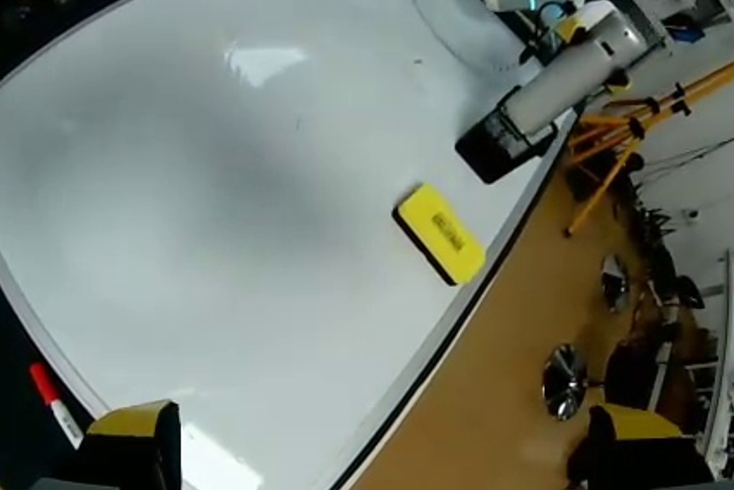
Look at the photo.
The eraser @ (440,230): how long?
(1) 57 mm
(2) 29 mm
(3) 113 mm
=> (3)
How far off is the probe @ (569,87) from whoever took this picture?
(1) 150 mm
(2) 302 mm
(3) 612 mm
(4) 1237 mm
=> (2)
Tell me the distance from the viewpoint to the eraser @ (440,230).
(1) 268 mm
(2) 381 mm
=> (2)
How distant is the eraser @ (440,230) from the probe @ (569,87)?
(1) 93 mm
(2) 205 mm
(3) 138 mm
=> (2)
